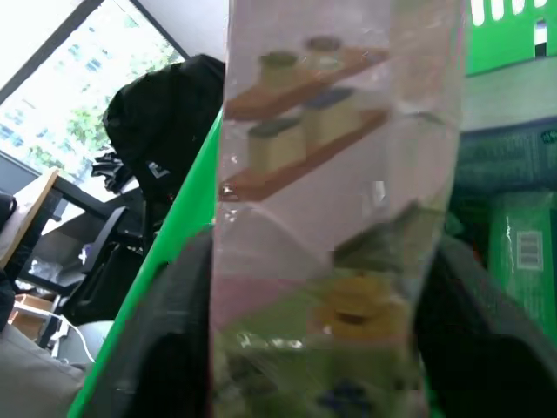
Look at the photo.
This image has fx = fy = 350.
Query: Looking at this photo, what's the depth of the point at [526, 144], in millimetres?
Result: approx. 178 mm
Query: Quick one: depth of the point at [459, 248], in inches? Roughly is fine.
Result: approx. 3 in
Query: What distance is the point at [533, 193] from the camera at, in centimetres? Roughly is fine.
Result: approx. 18 cm
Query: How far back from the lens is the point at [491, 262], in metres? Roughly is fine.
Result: approx. 0.17 m
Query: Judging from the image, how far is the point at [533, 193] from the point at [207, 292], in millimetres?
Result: approx. 188 mm
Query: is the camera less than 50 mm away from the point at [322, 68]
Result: no
